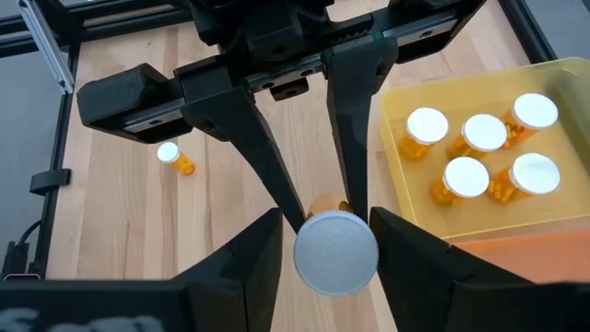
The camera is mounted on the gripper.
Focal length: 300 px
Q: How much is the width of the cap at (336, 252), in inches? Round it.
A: 1
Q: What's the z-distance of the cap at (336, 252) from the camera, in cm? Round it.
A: 9
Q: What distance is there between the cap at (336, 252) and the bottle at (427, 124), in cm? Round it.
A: 30
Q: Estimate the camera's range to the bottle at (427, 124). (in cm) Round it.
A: 34
